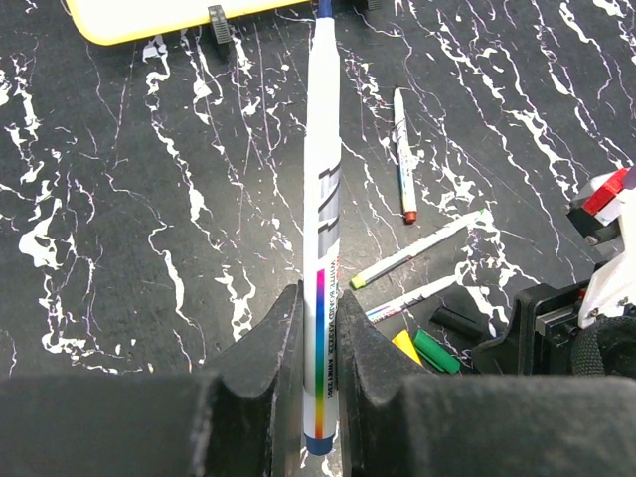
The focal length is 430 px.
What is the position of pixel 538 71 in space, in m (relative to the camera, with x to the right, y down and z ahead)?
(0.220, -0.168, 0.423)

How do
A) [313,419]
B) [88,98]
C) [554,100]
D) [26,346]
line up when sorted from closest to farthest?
[313,419] → [26,346] → [88,98] → [554,100]

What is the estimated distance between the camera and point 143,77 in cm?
38.8

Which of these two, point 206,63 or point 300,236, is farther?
point 206,63

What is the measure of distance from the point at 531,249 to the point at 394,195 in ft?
0.423

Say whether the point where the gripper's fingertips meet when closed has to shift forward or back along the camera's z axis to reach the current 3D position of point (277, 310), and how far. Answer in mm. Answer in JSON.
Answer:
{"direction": "back", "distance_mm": 33}

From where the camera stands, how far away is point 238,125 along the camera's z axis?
38.2 centimetres

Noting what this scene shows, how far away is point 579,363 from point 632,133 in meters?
0.315

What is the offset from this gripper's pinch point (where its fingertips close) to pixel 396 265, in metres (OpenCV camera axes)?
(0.063, 0.002, 0.202)

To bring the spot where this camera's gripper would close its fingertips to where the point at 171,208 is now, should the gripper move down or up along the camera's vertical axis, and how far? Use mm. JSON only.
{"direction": "up", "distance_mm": 45}

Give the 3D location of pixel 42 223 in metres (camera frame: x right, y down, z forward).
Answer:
(-0.220, -0.012, 0.345)

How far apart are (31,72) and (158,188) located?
0.161m

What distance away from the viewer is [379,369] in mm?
77

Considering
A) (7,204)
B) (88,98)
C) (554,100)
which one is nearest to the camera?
(7,204)

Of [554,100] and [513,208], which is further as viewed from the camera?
[554,100]

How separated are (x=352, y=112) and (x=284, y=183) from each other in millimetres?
94

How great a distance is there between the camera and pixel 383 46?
41.8 cm

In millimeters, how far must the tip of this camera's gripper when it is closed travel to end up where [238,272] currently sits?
207

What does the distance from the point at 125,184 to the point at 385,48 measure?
27.1cm

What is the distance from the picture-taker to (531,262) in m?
0.366

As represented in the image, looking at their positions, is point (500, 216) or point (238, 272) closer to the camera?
point (238, 272)

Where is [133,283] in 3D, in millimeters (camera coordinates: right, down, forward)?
(-144, 35, 337)

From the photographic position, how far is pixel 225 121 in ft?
1.254

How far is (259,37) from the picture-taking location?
0.410 metres

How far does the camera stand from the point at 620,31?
1.464ft

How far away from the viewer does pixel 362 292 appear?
1.142ft

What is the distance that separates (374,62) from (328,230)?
1.121ft
